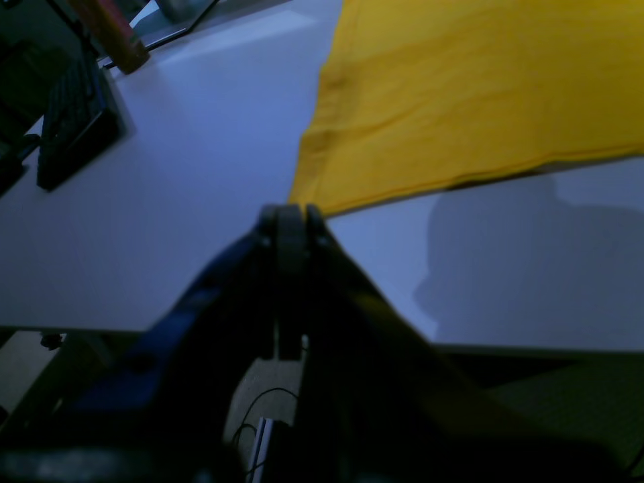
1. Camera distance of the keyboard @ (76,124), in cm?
About 42.1 centimeters.
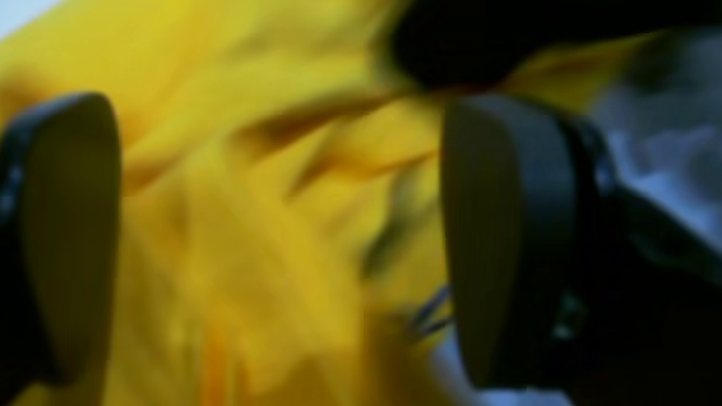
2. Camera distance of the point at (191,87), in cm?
About 20.3 centimeters.
